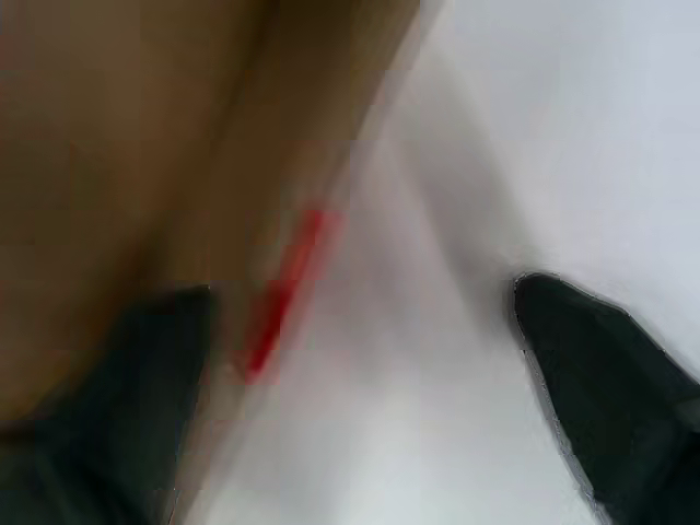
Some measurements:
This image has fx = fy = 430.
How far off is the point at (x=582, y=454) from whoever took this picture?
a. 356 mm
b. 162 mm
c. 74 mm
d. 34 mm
c
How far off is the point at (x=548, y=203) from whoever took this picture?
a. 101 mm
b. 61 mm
a
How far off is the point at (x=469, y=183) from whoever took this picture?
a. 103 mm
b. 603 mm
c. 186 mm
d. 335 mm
a
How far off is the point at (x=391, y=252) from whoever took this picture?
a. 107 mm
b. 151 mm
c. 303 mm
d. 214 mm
a
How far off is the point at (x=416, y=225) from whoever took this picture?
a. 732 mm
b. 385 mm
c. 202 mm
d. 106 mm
d
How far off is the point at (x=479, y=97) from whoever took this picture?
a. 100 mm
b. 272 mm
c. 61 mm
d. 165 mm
a
